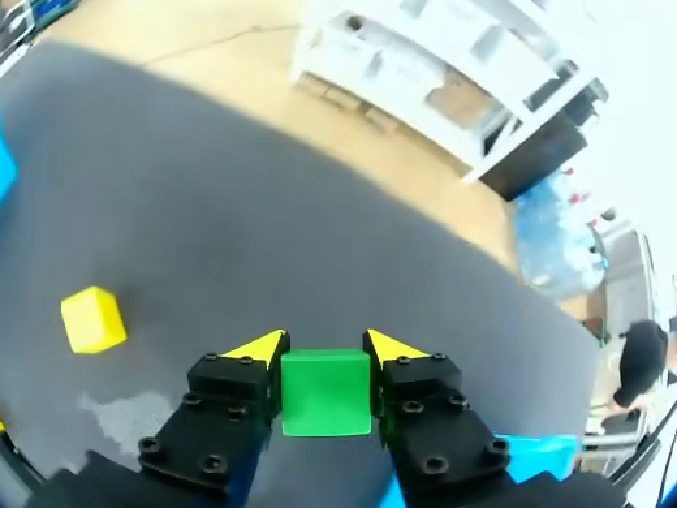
Depth of the green cube at 324,392 from the viewer? Round it. Spell it out. nine centimetres
which one closer to camera, point 123,212 or point 128,86? point 123,212
How far does the green cube at 324,392 sit from point 294,4? Round it. Spell it out. two hundred sixty-four centimetres
Point 491,293 is how far from the camera? Round it. Spell it out. twenty-four centimetres
Nearer to camera: point 194,382, or point 229,133? point 194,382
please estimate depth for point 284,278
Round it. Spell it out. eighteen centimetres
